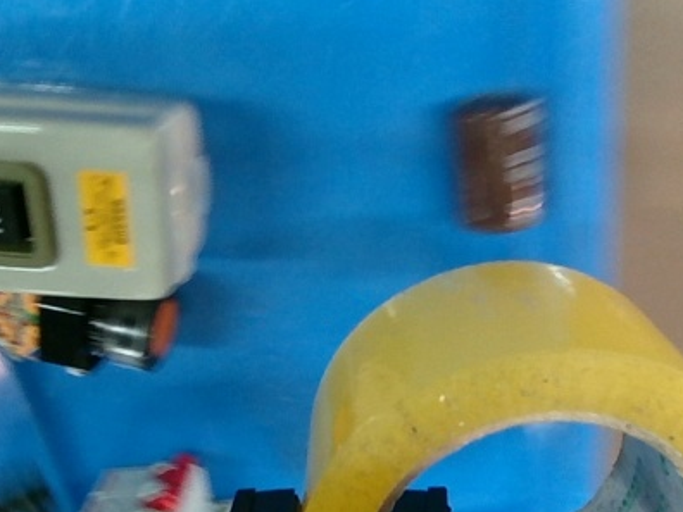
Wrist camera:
(1) Which sits in front relative to the camera, the point at [607, 392] or the tape seen at [540, 442]? Format: JSON
Solution: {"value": "point at [607, 392]"}
(2) please estimate depth for the point at [547, 183]
(in millimeters) Format: JSON
Solution: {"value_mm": 223}
(3) In terms of distance to the camera, which is greater: the point at [149, 469] or the point at [635, 90]? Format: JSON
Solution: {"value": "point at [149, 469]"}
(4) What is the depth value of the point at [147, 221], in millimeters? Format: JSON
Solution: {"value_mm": 205}
